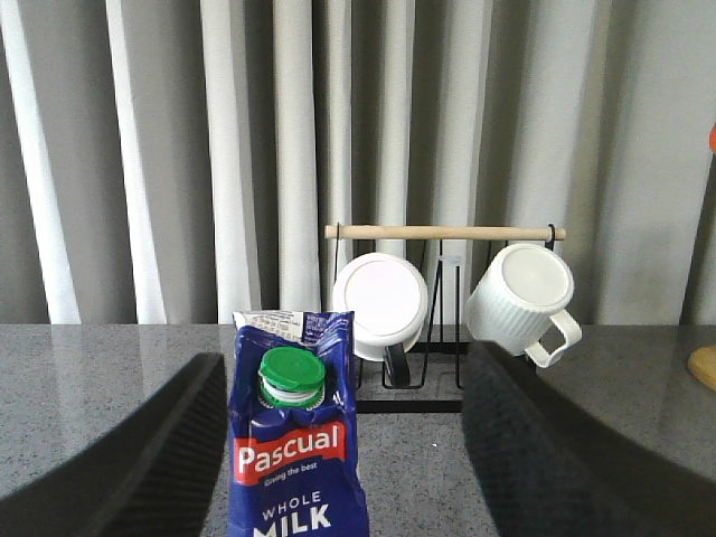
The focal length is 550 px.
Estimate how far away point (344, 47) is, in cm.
62.1
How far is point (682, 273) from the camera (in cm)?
71.8
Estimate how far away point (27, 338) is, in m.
0.680
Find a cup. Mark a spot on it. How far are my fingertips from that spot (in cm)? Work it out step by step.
Where the fingertips would meet: at (356, 402), depth: about 11.6 cm
Cup: at (523, 293), depth: about 49.4 cm
Ahead = object depth - fingertip depth = 49.4 - 11.6 = 37.8 cm
Right of the fingertips: about 14.8 cm
Down from the fingertips: about 0.9 cm
Straight-line distance = sqrt(ahead^2 + right^2 + down^2) = sqrt(37.8^2 + 14.8^2 + 0.9^2) = 40.6 cm
